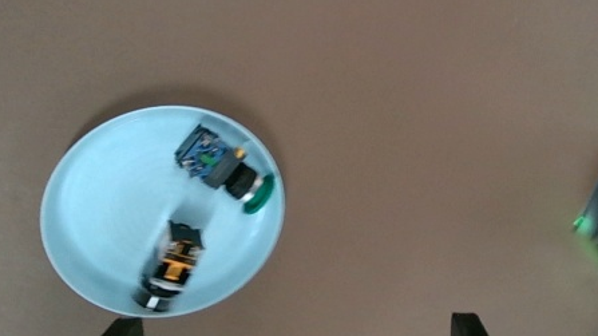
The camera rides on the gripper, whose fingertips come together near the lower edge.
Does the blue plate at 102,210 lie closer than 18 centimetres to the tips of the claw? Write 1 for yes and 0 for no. 0
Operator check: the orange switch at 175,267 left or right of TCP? From what I can see, left.
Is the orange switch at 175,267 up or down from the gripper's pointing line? Shift down.
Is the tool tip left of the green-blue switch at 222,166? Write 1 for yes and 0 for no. 0
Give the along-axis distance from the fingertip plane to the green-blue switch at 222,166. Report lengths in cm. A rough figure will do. The green-blue switch at 222,166: 24 centimetres.
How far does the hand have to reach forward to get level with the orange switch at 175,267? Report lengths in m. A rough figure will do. Still 0.25 metres.
